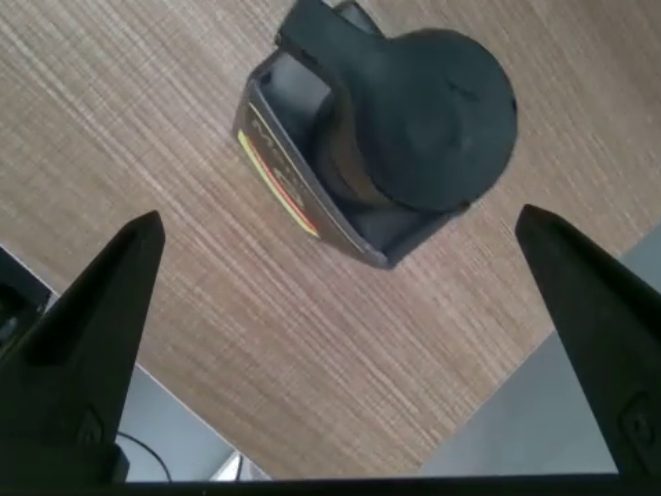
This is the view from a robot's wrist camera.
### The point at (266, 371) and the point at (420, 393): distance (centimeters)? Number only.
8

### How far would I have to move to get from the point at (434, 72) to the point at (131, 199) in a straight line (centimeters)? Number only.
16

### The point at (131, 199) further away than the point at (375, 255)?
Yes

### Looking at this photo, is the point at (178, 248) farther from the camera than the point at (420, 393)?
No

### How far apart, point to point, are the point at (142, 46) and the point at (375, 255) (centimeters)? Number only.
14

